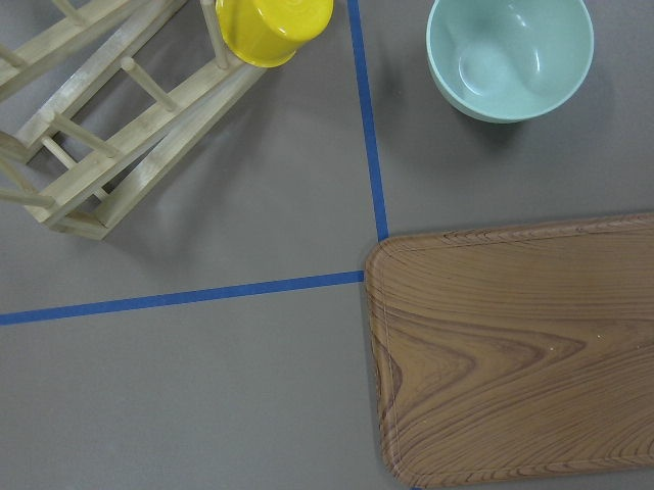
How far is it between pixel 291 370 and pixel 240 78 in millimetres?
264

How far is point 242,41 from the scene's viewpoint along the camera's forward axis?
375 millimetres

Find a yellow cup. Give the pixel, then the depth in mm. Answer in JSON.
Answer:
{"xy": [274, 26], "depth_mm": 337}

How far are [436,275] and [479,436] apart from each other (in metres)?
0.142

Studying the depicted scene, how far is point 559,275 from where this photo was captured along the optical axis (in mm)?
414

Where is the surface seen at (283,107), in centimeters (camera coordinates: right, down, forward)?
(-4.1, -13.0, 44.2)

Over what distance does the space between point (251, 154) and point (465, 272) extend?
22.0 cm

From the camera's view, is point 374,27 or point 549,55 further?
point 374,27

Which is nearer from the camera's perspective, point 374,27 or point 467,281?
point 467,281

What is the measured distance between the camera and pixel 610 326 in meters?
0.410

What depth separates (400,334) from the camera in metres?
0.413

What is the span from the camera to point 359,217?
1.420 feet

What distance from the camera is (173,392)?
0.425m

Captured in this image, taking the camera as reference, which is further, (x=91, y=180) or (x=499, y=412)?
(x=499, y=412)

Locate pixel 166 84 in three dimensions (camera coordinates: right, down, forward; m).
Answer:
(-0.152, -0.154, 0.446)

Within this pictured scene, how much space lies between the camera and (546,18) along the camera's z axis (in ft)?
1.346

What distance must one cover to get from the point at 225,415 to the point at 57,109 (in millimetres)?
315

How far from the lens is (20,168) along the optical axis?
0.442m
